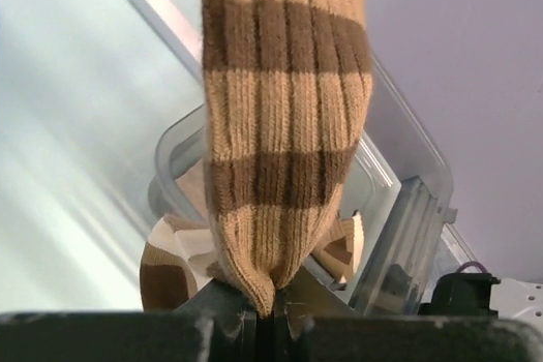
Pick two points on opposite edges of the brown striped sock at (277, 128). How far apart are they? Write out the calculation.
Actual size: about 3.2 cm
Endpoints: (207, 130), (361, 127)
Apparent size = sqrt((361 - 207)^2 + (130 - 127)^2) = 154 px
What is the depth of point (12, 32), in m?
0.344
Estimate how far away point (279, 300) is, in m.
0.086
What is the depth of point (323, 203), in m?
0.085
